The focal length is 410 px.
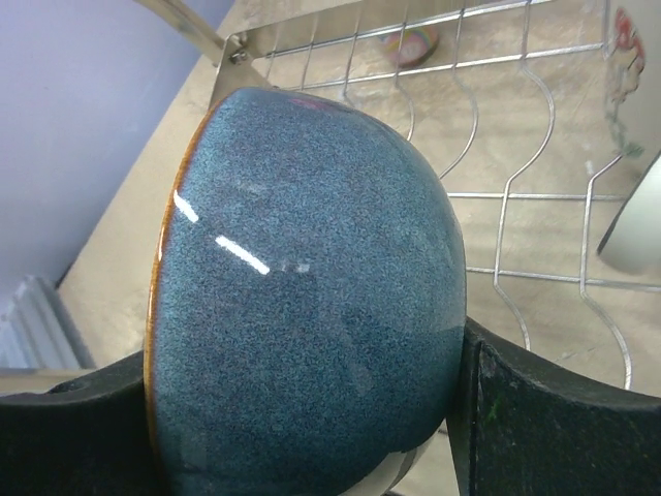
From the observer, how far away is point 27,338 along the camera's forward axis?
48.1cm

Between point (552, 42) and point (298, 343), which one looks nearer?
point (298, 343)

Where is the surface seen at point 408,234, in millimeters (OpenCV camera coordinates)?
(15, -4, 88)

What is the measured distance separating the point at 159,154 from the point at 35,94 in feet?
0.435

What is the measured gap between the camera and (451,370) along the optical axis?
0.098 metres

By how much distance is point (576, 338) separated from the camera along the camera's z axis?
0.712 feet

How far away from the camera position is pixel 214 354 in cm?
7.4

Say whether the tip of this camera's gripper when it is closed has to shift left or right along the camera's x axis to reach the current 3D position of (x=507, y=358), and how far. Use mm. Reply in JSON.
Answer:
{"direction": "right", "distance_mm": 37}

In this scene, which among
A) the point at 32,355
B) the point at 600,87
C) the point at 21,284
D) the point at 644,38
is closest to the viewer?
the point at 644,38

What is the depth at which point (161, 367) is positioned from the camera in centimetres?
7.5

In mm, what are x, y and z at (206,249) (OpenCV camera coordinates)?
(-25, -1, 76)

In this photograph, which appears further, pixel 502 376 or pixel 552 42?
pixel 552 42

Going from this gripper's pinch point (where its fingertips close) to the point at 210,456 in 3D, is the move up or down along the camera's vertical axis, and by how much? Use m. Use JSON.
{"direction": "down", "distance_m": 0.023}

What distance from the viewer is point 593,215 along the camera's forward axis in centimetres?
22.7

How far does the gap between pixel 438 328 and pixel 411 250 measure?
0.019 meters

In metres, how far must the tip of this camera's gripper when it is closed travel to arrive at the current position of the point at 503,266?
0.139

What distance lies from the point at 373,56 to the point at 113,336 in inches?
14.54

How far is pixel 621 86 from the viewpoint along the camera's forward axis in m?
0.150

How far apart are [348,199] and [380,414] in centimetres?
4.5

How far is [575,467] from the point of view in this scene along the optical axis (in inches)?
2.39

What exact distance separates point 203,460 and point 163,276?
0.117ft

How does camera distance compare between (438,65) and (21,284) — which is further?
(21,284)

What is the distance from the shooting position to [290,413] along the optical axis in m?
0.078

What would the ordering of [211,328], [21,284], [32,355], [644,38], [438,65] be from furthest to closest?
[21,284] → [32,355] → [438,65] → [644,38] → [211,328]

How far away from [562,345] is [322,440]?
188 mm

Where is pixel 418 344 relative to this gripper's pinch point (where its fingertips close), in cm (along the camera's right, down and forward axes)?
(1.9, 0.4, -6.2)

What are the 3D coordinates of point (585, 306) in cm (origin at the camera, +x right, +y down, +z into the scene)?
(13.5, 2.9, 21.9)
